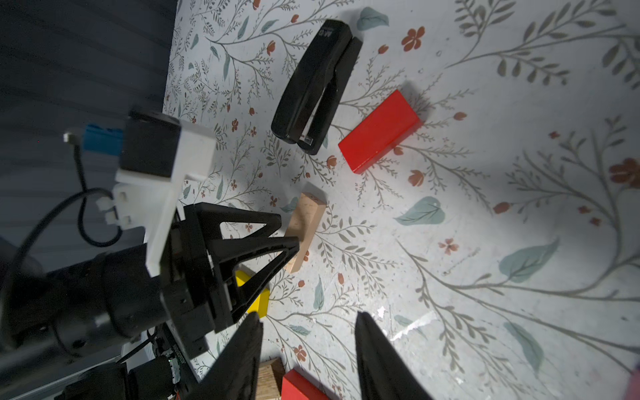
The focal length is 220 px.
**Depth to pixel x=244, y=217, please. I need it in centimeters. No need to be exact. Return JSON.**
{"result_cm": 20}

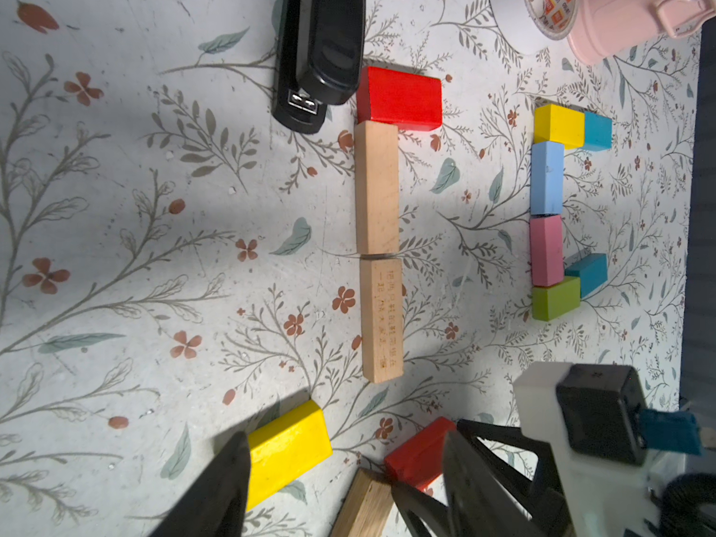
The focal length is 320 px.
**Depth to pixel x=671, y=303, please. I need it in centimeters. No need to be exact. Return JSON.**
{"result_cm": 52}

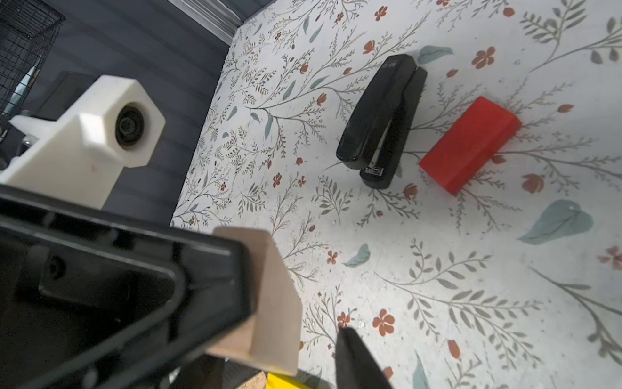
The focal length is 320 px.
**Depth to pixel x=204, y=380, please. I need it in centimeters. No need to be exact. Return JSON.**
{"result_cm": 7}

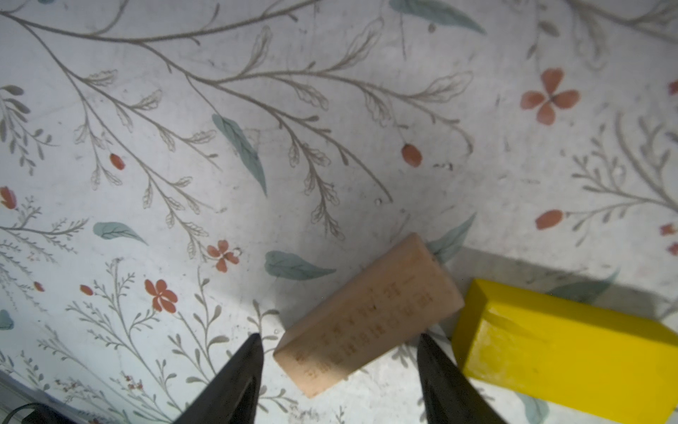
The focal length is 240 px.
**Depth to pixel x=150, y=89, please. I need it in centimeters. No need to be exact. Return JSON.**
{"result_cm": 9}

